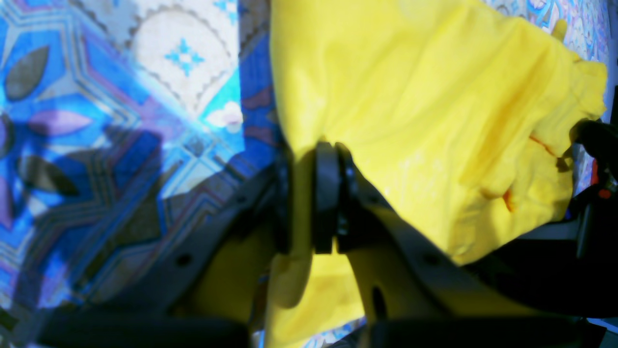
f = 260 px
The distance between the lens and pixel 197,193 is 11.0 cm.
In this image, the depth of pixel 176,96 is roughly 10.0 cm.
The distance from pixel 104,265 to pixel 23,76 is 6.7 cm.
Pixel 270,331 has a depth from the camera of 12.4 cm.
